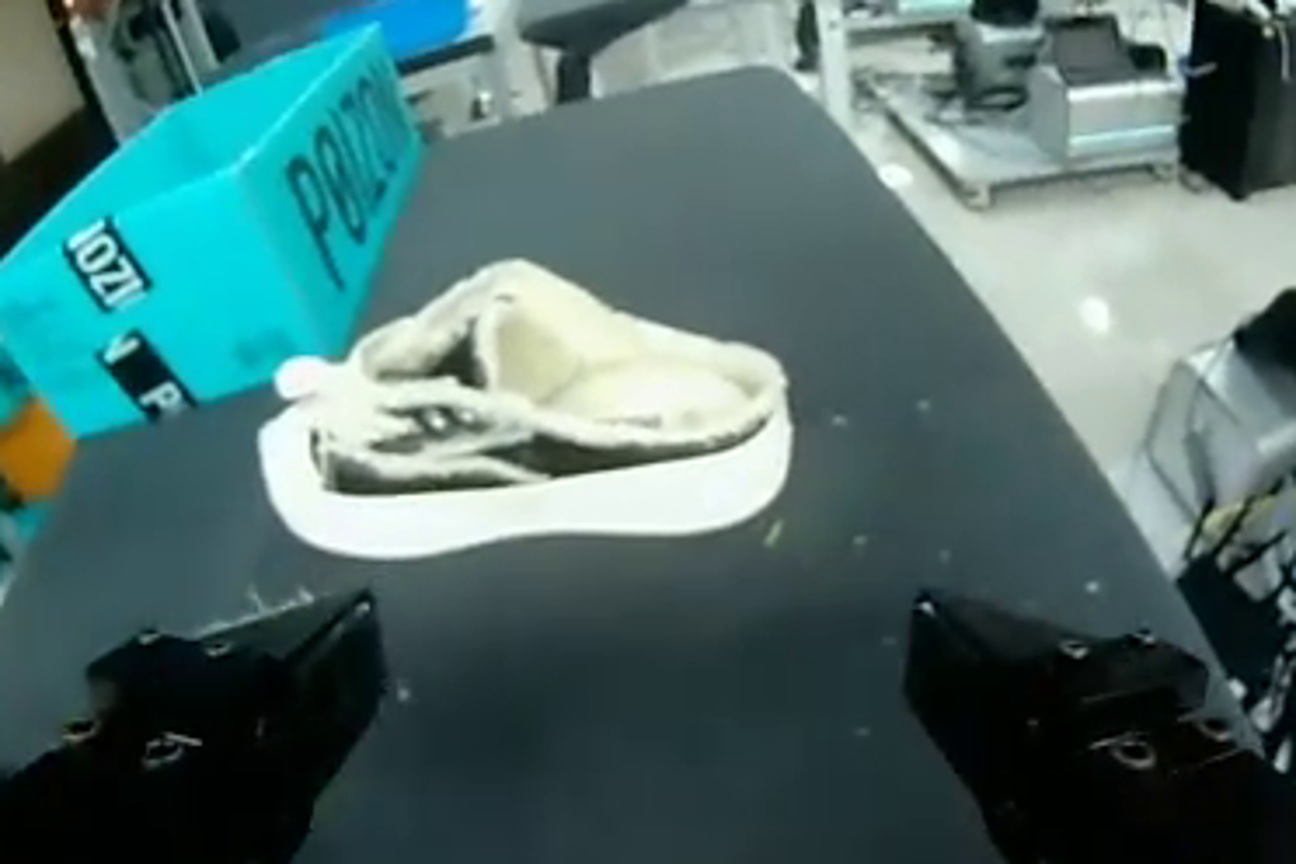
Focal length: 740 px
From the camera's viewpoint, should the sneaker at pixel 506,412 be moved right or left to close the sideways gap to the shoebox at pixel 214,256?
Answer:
left
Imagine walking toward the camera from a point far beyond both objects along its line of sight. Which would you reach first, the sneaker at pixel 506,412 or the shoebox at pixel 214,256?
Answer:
the shoebox
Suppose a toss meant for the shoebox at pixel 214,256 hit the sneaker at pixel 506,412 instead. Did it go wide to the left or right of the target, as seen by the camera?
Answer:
right
